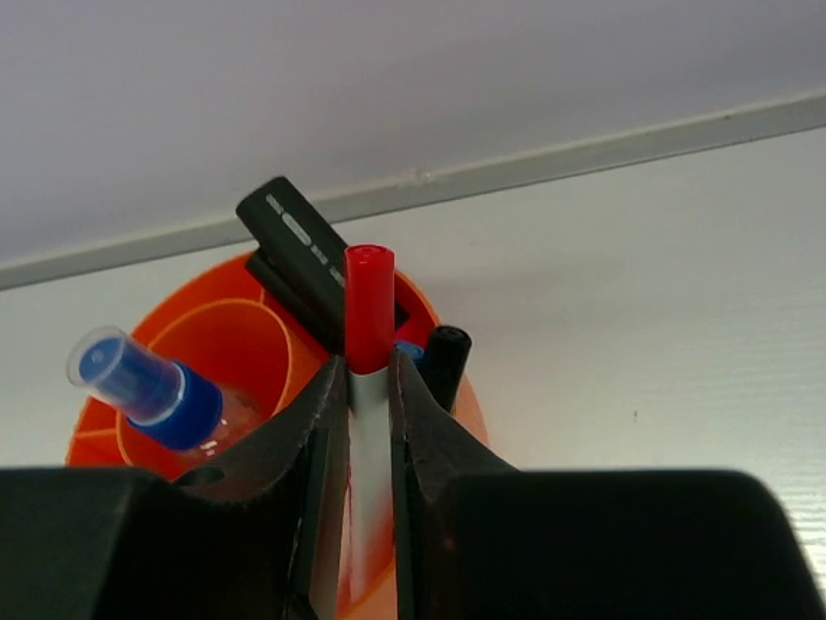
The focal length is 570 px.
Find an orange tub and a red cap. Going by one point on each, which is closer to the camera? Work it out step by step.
Orange tub: pixel (219, 324), depth ≈ 19.8 cm
Red cap: pixel (369, 262), depth ≈ 13.7 cm
Compare the depths: 13.7 < 19.8
Closer: red cap
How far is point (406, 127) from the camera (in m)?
0.351
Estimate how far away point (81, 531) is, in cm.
3.2
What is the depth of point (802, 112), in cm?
31.6
